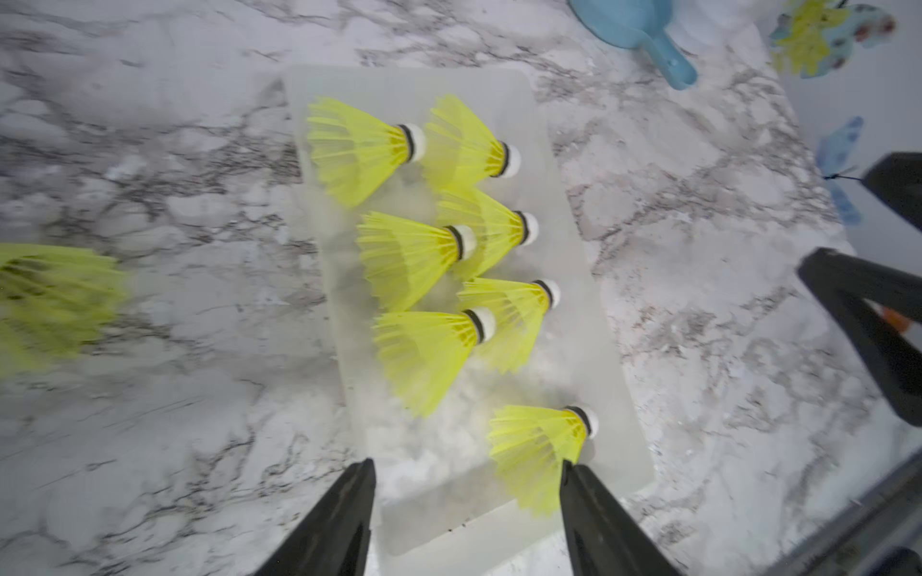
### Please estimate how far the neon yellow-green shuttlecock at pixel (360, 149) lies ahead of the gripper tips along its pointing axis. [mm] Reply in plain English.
Looks like 154mm.

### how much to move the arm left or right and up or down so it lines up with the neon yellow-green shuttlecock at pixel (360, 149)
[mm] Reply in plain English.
The move is 65mm left and 72mm up.

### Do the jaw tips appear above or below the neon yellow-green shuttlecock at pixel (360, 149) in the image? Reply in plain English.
In the image, the jaw tips are below the neon yellow-green shuttlecock at pixel (360, 149).

